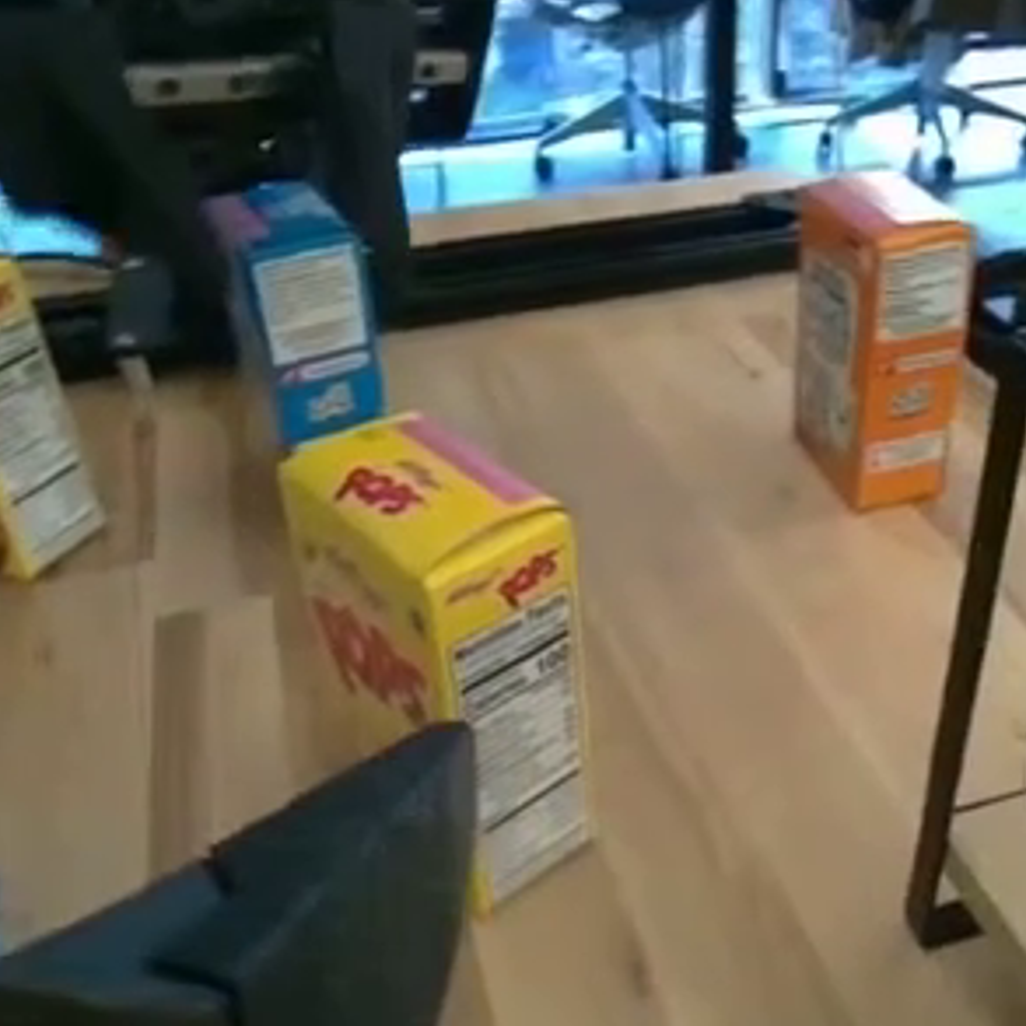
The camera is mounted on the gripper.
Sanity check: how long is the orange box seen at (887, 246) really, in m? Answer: 0.136
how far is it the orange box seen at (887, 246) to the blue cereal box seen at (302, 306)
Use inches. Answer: 8.7
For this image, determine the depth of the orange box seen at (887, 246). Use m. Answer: 0.421
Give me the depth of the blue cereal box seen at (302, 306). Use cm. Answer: 43.3
